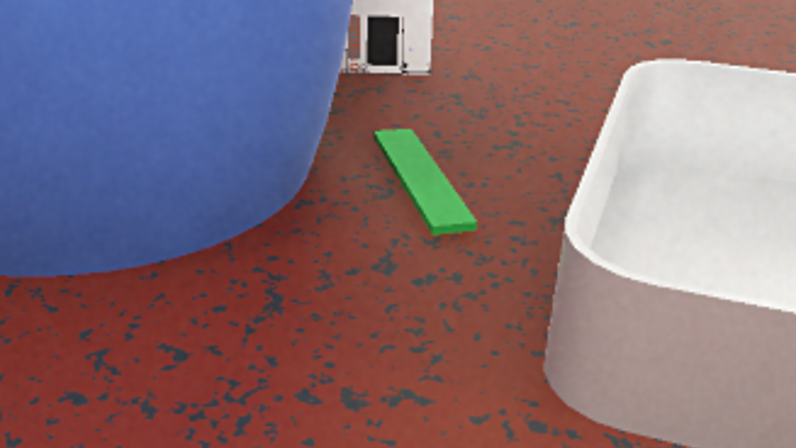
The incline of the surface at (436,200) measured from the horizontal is 1 degree.
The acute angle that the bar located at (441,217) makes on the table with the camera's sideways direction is 75 degrees.
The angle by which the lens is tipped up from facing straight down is 61 degrees.
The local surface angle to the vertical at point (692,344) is 0 degrees.
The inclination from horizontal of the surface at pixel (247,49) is 81 degrees.
